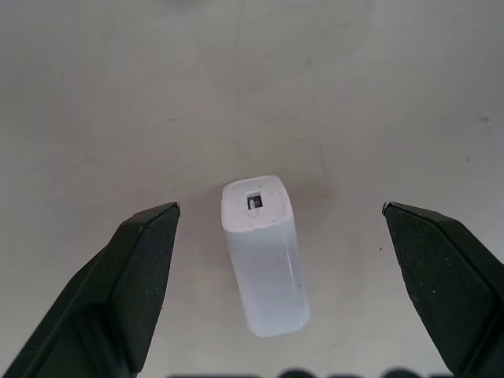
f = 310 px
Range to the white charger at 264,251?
Roughly 93 mm.
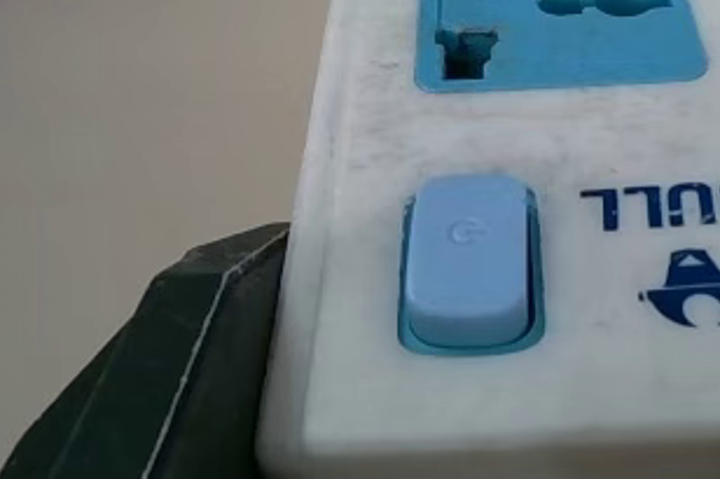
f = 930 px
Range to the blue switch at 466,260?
Roughly 78 mm.
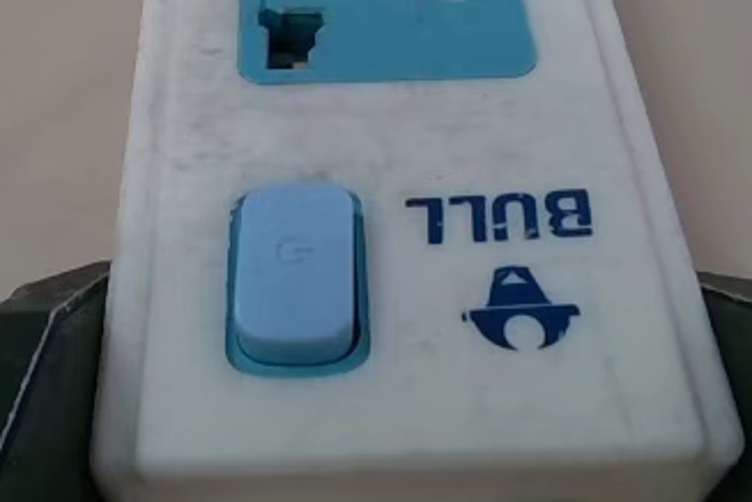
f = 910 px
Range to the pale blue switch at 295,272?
Roughly 80 mm.
